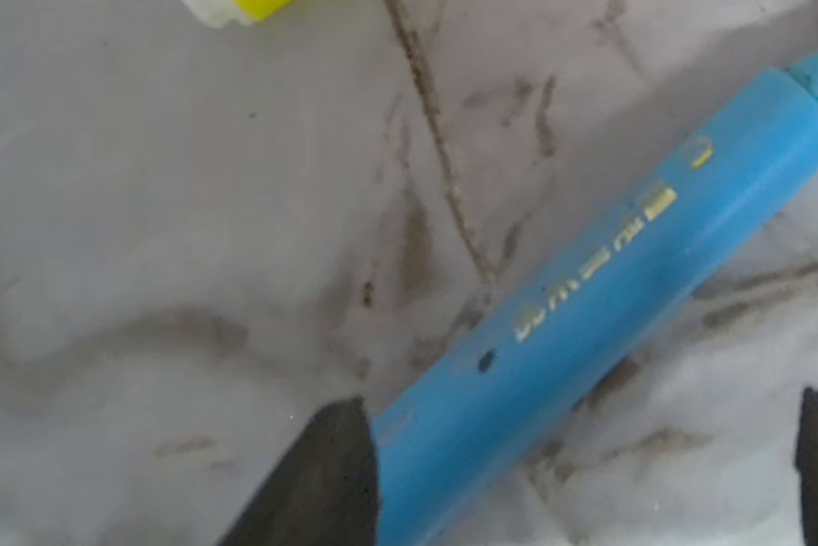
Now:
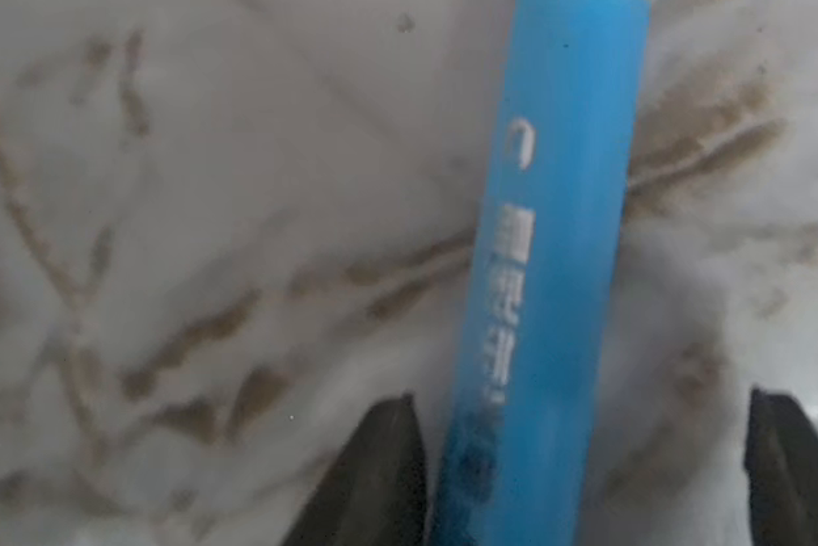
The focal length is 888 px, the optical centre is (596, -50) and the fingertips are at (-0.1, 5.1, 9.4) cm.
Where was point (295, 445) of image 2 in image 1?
[641, 420]
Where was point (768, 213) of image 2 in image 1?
out of view
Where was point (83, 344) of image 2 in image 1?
[490, 312]
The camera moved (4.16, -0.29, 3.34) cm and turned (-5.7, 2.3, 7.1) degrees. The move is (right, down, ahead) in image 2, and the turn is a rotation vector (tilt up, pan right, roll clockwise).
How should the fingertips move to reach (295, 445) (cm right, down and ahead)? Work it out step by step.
Same point in image 1: (641, 420)
Lens distortion: small
Corrected for the turn = (641, 420) rotated by (5.7, -2.3, -7.1) degrees = (654, 305)
Parallax in x = 654 - 295 = 359 px
Pixels from centre = 654 - 596 = 58 px
Depth = (focal length * move right - pixels from centre * move ahead) / parallax = (888 * 4.16 - 58 * 3.34) / 359 = (3694.08 - 193.72) / 359 = 3500.36 / 359 = 9.8 cm
Right of the camera: about -3.3 cm
Down from the camera: about 5.1 cm
Offset = (right, down, depth) - fingertips = (-3.3, 5.1, 9.8) - (-0.1, 5.1, 9.4) = (-3.2, 0.0, 0.4) cm
Would the fingertips close on that exact spot? maybe
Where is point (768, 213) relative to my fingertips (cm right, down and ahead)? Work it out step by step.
Same point in image 1: out of view, so can't triangulate
Depth by eye: about 10.7 cm
Right of the camera: about 2.1 cm
Down from the camera: about 2.9 cm
Offset = (right, down, depth) - fingertips = (2.1, 2.9, 10.7) - (-0.1, 5.1, 9.4) = (2.2, -2.2, 1.3) cm
Would the fingertips close on that exact spot? no
